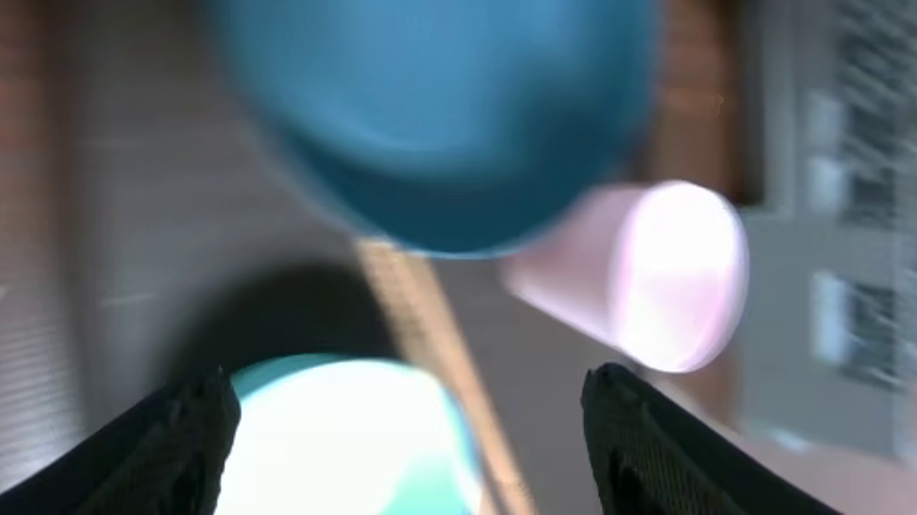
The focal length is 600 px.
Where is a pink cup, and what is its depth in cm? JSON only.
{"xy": [636, 273], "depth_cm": 22.9}
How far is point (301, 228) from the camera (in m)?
0.25
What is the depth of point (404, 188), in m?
0.26
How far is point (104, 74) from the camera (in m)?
0.21
